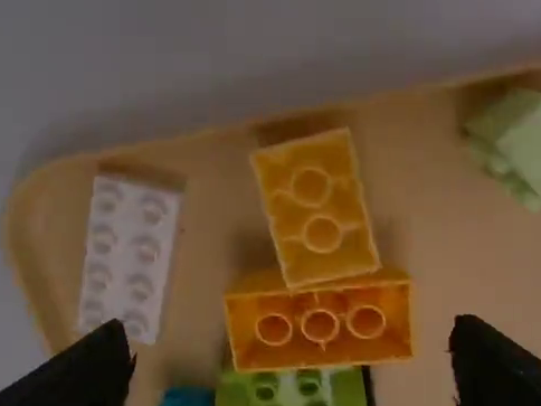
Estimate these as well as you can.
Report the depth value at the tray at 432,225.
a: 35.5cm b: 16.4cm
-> b
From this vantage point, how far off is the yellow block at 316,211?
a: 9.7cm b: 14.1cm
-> b
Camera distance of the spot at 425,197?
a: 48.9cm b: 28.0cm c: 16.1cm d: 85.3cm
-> c
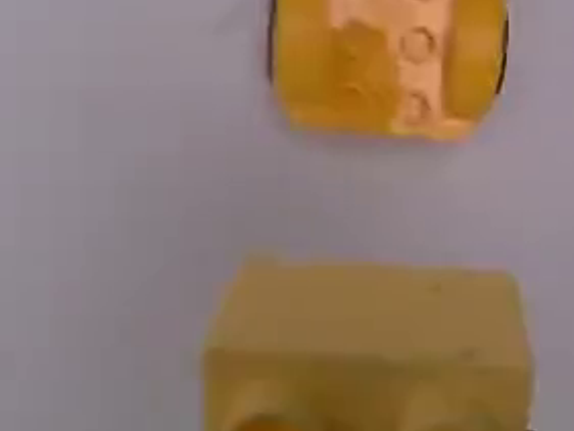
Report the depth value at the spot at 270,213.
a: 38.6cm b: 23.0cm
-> b
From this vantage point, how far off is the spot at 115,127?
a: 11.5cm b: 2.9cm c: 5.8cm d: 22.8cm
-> d
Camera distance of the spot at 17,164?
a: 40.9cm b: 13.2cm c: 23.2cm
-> c
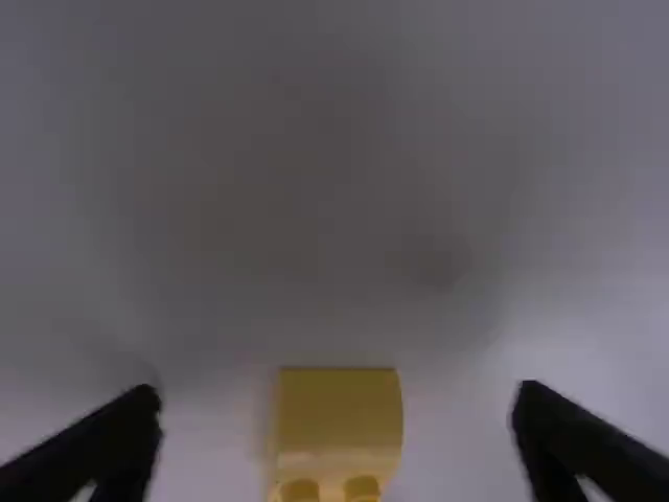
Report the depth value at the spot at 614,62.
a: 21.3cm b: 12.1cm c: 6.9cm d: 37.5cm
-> c
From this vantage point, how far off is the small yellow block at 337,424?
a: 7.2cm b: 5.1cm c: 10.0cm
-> c
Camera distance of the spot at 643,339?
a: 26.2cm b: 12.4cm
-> b
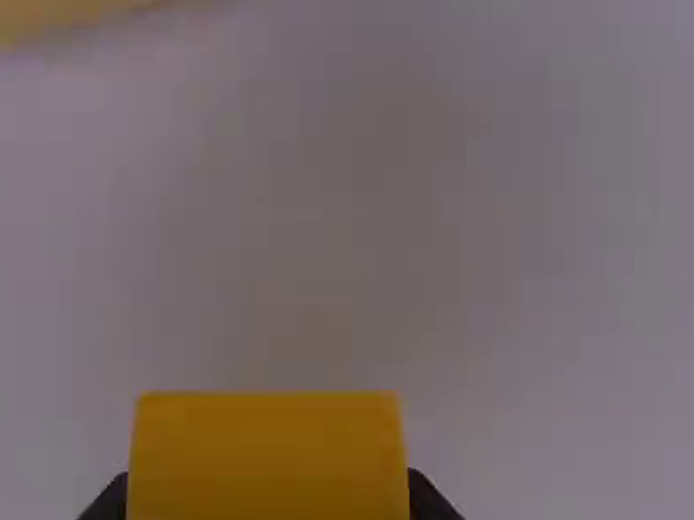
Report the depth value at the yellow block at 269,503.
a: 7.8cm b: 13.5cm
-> a
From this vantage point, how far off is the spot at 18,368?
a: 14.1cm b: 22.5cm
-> a
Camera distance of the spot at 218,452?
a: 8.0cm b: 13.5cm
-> a
